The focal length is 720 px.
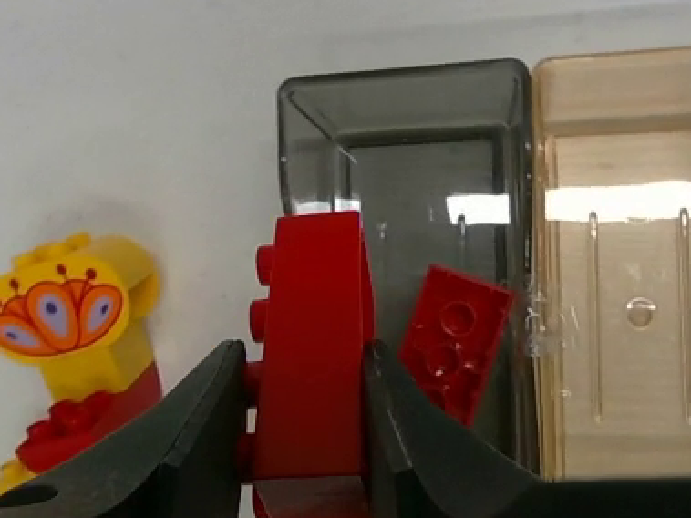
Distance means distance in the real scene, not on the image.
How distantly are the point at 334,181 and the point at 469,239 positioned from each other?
5.9 centimetres

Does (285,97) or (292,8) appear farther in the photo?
(292,8)

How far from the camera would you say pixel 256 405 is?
0.427ft

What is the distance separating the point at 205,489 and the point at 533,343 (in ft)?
0.533

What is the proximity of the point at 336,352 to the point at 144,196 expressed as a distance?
202mm

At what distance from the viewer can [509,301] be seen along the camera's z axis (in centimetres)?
25.5

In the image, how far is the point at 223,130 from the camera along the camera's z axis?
0.304m

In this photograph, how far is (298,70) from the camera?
0.299 meters

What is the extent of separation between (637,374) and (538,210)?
0.243ft

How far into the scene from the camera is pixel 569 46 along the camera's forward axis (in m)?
0.278

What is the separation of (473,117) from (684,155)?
0.080m

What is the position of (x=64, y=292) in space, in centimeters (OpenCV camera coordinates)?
(-10.5, 1.3, 26.7)

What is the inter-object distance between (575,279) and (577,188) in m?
0.035

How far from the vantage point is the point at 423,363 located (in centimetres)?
25.9

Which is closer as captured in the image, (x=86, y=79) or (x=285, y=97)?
(x=285, y=97)

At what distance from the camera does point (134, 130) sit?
1.025ft

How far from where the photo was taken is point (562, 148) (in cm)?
27.7

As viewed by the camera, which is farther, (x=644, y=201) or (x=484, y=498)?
(x=644, y=201)

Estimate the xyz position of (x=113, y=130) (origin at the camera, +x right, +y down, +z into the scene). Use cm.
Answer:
(-10.2, -5.6, 31.4)

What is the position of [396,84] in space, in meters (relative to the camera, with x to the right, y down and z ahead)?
(0.016, -0.055, 0.230)

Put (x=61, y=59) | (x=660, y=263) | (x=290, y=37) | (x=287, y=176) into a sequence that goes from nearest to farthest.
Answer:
(x=287, y=176)
(x=660, y=263)
(x=290, y=37)
(x=61, y=59)

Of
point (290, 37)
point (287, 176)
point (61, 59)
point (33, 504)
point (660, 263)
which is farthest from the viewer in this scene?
point (61, 59)

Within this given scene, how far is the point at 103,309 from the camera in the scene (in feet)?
0.875
